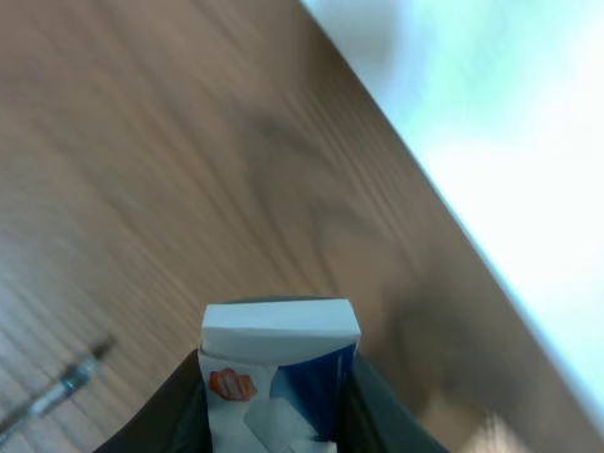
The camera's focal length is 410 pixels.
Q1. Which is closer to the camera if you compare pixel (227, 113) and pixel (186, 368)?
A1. pixel (186, 368)

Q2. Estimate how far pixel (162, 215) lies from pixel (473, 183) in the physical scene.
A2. about 25.5 centimetres

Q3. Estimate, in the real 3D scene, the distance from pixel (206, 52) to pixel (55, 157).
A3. about 12.4 centimetres

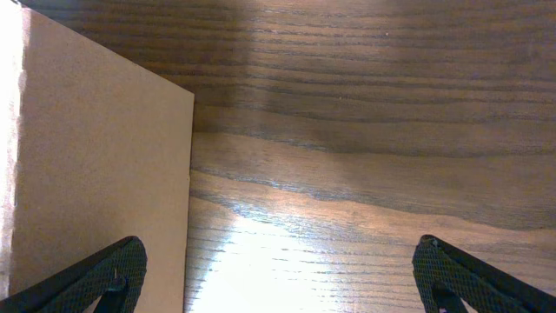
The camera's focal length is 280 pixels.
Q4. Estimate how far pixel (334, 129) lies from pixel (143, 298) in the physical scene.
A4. about 12.0 centimetres

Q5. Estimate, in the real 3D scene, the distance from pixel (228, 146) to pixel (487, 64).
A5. about 14.2 centimetres

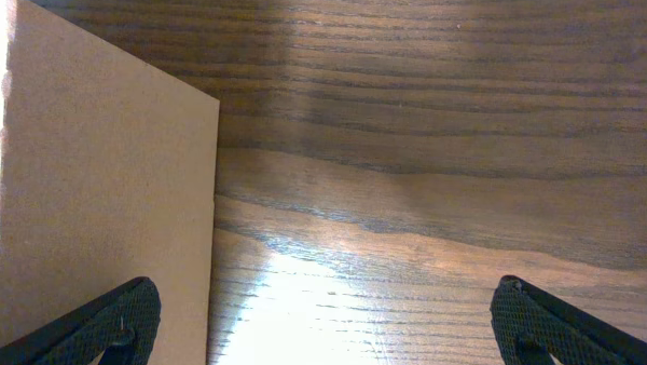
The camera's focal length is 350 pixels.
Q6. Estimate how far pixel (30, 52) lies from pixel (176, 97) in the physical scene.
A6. about 5.2 centimetres

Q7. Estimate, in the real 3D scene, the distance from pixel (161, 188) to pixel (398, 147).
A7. about 9.5 centimetres

